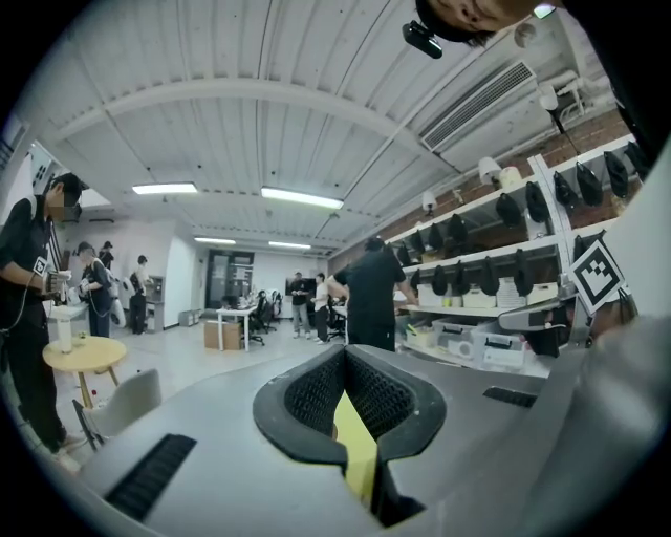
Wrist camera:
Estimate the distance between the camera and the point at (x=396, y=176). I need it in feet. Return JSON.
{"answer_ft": 7.0}
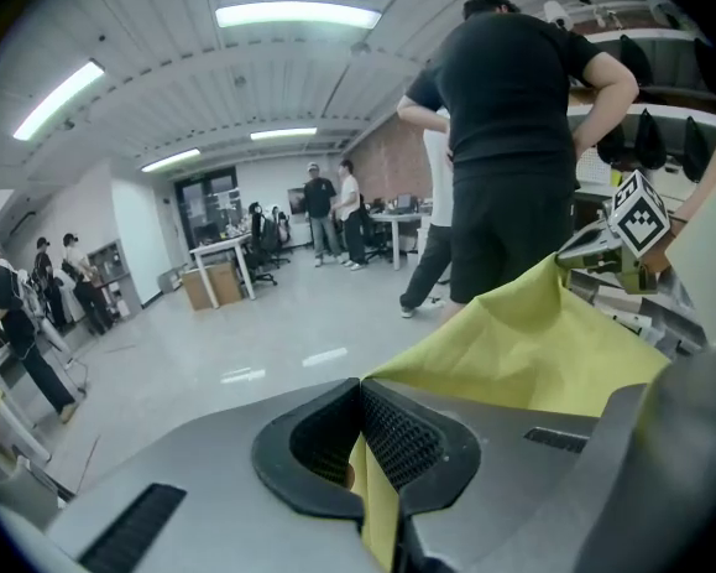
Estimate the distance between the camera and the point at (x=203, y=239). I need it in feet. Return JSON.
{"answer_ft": 6.2}
